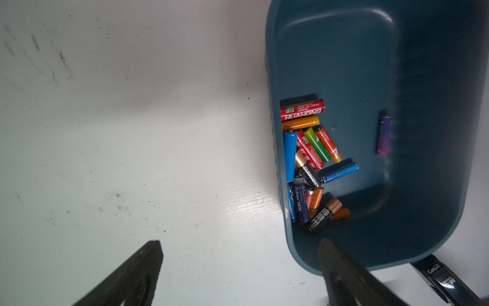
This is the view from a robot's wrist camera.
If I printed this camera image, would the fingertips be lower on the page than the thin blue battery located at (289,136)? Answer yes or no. Yes.
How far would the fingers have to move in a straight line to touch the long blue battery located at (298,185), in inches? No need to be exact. Around 5 in.
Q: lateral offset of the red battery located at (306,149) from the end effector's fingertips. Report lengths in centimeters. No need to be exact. 7 cm to the right.
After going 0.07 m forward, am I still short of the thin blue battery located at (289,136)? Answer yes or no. Yes.
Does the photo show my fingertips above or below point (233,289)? Above.
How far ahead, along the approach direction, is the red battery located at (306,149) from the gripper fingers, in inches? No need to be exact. Around 4 in.
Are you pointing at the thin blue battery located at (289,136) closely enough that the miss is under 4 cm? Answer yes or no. No.
